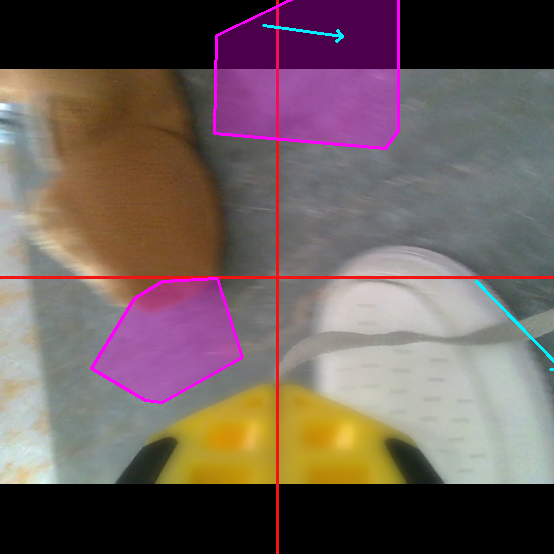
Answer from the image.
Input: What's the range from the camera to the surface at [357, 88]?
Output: about 18.6 cm
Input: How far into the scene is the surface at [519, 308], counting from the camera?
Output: about 15.5 cm
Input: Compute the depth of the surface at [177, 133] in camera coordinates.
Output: about 22.6 cm
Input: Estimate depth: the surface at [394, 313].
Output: about 13.7 cm
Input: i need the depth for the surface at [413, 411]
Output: about 13.0 cm
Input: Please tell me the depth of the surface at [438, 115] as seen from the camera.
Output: about 16.5 cm
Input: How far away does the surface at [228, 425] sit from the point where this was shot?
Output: about 7.2 cm
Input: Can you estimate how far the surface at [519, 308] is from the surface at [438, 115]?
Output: about 10.0 cm
